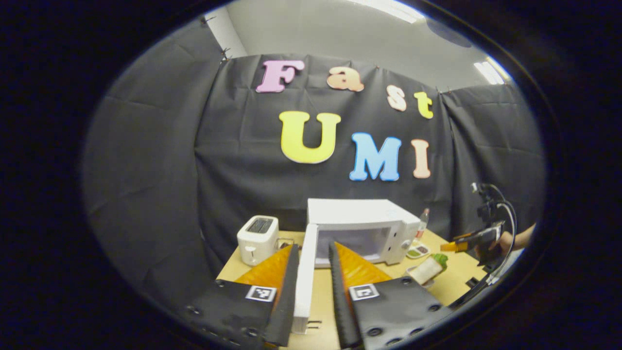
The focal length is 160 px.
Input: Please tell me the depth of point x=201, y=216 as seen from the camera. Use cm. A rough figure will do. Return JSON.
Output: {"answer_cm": 77}
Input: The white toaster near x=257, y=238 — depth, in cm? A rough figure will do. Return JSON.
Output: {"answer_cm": 49}
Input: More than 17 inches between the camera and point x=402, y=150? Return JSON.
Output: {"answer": true}
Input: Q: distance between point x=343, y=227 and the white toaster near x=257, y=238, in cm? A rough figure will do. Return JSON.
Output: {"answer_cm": 31}
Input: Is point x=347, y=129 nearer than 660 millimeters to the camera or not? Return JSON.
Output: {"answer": false}
